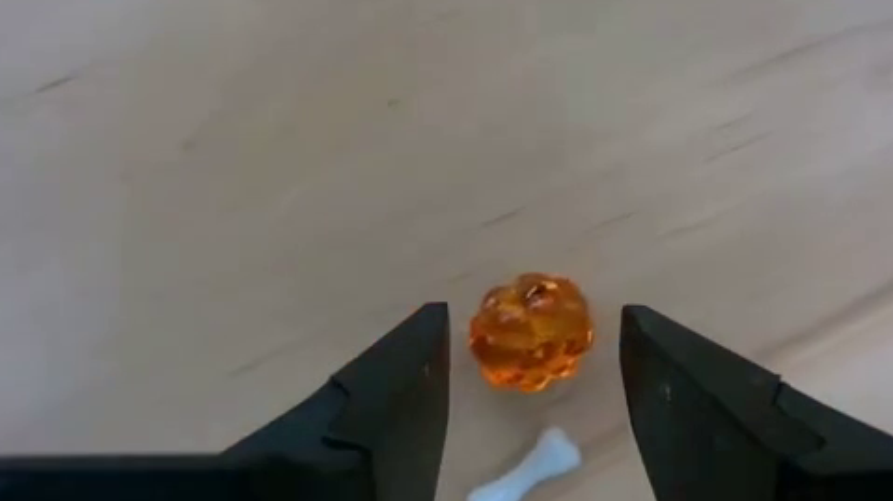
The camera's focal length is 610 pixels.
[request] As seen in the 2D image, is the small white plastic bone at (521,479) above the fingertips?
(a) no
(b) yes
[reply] a
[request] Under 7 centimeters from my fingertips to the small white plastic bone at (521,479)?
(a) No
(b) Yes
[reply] b
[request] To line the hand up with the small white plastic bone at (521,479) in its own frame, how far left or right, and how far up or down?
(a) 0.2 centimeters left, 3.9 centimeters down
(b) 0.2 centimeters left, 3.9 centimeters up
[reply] a
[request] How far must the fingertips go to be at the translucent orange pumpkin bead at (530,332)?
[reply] 0.3 centimeters.
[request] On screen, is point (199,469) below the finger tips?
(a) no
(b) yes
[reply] b
